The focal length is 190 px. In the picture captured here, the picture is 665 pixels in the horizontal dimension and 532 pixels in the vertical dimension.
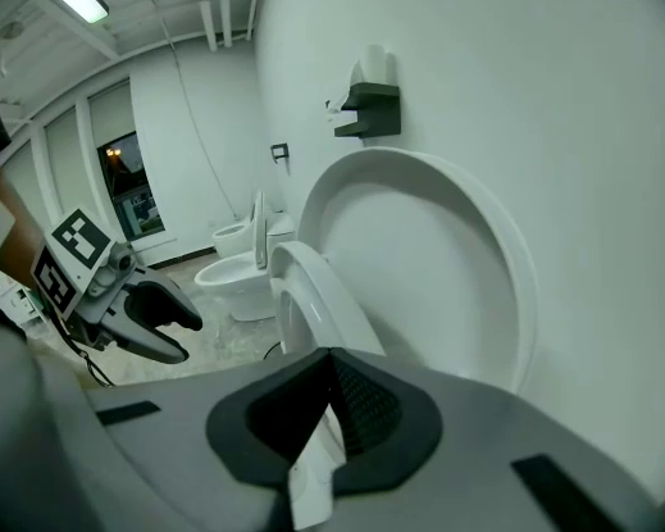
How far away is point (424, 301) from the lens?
16.6 cm

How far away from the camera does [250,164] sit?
2.15 metres

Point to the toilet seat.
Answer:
[308, 292]

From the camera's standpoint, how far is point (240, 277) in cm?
113.3

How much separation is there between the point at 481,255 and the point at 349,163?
0.510ft

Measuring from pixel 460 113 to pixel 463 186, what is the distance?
0.26 metres

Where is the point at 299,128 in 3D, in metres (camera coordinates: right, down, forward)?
(-0.181, -0.750, 0.905)

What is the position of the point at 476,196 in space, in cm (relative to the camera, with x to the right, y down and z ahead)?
(7.8, -3.6, 8.7)

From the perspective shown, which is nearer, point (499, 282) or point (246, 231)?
point (499, 282)

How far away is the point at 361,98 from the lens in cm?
30.8

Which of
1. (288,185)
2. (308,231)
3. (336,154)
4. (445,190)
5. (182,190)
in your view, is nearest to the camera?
(445,190)

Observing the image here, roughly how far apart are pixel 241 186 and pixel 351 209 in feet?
8.24

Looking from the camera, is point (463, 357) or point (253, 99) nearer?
point (463, 357)

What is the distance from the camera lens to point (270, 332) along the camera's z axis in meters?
1.26

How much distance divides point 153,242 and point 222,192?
1.24 meters

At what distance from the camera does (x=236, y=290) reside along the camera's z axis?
1167 millimetres

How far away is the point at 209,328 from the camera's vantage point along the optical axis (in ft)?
4.26

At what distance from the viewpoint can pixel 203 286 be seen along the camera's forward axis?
1.09m
